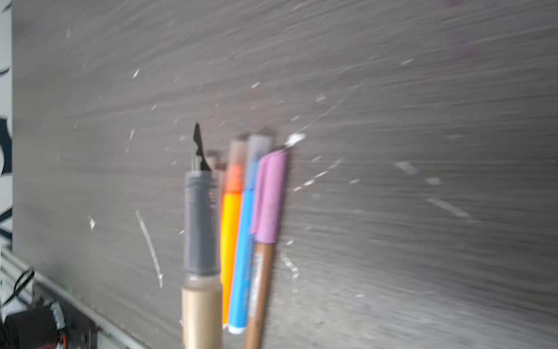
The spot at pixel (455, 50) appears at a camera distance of 17.5 centimetres.
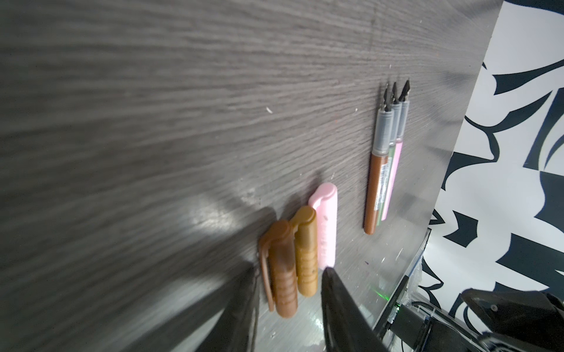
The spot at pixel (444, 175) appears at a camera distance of 51.0 centimetres.
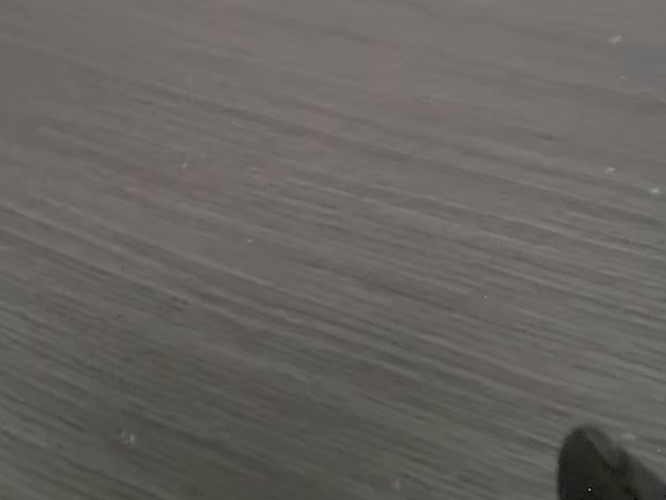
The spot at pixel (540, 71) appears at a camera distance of 27.4 centimetres.
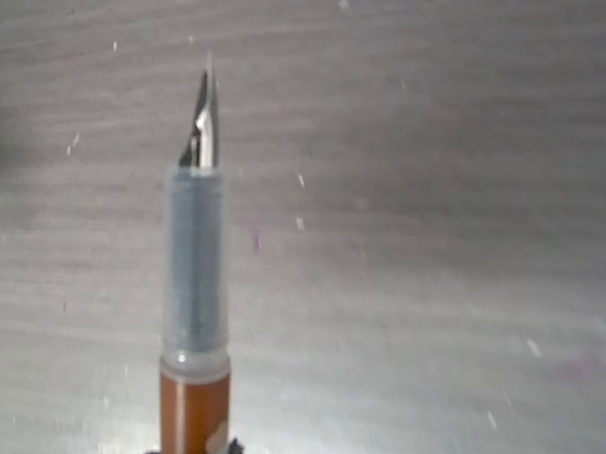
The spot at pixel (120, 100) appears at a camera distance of 17.3 centimetres.
